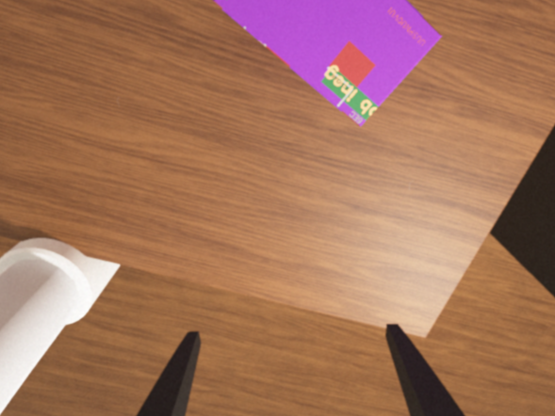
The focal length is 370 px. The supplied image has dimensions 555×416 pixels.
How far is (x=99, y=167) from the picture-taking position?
0.318m

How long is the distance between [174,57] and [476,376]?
1518 millimetres

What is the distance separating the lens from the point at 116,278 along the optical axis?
1.188 m

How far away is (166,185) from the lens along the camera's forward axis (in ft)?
1.065

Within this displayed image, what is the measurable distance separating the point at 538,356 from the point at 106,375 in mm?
1546

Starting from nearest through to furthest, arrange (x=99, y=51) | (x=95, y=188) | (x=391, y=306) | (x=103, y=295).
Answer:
(x=99, y=51), (x=95, y=188), (x=391, y=306), (x=103, y=295)

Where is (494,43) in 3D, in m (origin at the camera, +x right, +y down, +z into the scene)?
(0.160, -0.121, 0.270)

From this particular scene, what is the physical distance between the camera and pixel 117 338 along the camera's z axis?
4.261 ft

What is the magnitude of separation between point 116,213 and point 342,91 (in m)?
0.237

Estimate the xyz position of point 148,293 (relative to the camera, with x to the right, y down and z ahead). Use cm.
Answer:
(-41.7, 27.6, 121.2)

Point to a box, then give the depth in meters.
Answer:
(334, 33), 0.188 meters

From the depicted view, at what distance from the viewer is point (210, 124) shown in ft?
0.986

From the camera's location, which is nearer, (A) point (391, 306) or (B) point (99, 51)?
(B) point (99, 51)

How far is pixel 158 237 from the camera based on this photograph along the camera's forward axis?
0.347 metres

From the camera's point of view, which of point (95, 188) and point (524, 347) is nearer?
point (95, 188)

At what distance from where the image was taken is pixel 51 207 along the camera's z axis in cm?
33.6

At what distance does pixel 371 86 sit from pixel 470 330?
1.307 meters

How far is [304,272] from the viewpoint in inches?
14.22
